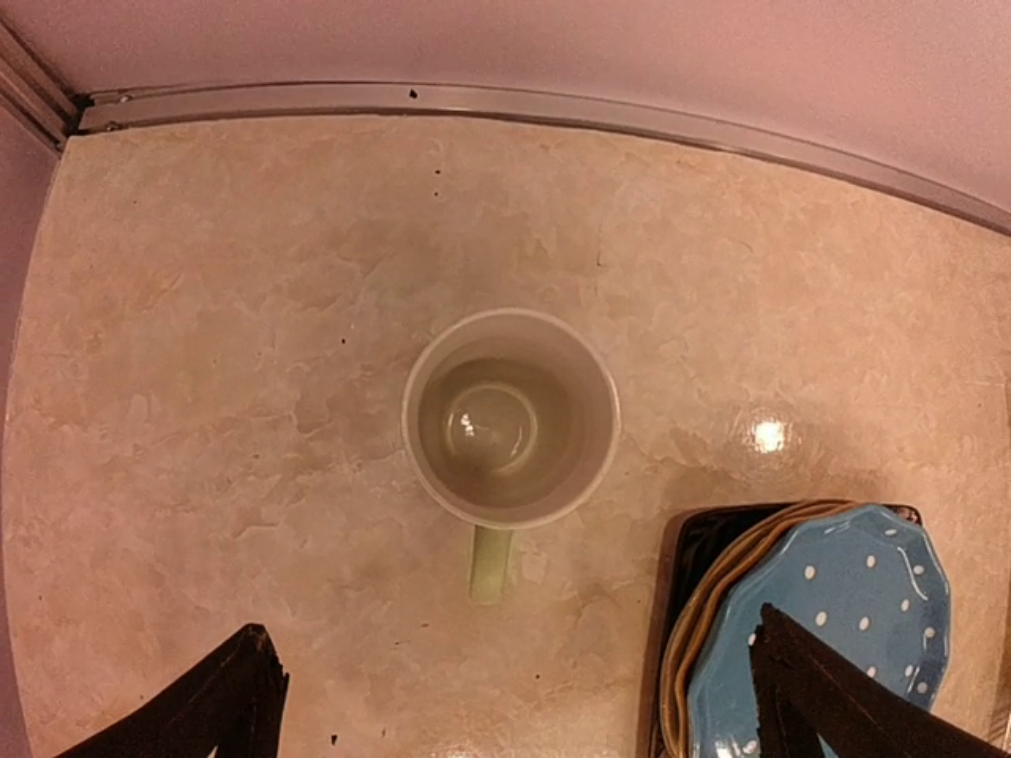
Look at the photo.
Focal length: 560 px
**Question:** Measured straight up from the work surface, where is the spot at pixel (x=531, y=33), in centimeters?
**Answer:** approximately 4.0cm

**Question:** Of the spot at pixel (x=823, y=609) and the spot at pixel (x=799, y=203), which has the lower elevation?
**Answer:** the spot at pixel (x=799, y=203)

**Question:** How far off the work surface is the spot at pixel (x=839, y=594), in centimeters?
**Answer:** approximately 5.4cm

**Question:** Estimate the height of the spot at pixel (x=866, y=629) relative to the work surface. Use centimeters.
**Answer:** approximately 5.3cm

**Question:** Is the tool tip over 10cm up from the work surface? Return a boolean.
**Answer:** true

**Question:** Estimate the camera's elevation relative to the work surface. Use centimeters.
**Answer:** approximately 30.2cm

